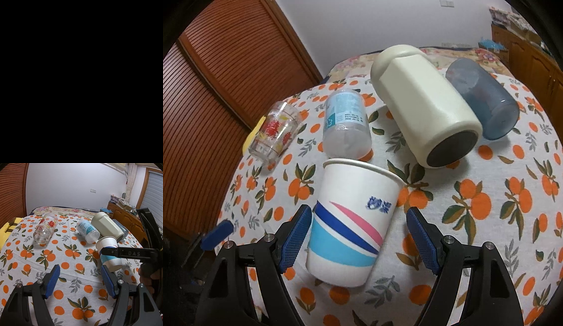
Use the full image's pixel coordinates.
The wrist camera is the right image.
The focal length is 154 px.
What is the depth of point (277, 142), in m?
0.228
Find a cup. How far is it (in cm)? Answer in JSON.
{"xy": [353, 220], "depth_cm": 9.1}
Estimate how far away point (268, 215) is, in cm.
19.0
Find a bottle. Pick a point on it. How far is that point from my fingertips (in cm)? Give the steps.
Where the fingertips would meet: at (359, 208), depth ≈ 12.9 cm
Bottle: at (345, 125), depth ≈ 14.7 cm
Forward = object depth − fingertip depth = 14.7 − 12.9 = 1.8 cm
Right of the fingertips ≈ -1.4 cm
Down from the fingertips ≈ -7.6 cm
Distance = √(forward² + right² + down²) = √(1.8² + (-1.4)² + (-7.6)²) = 7.9 cm
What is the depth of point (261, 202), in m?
0.210
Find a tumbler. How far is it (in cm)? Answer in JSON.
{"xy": [483, 97], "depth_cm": 10.9}
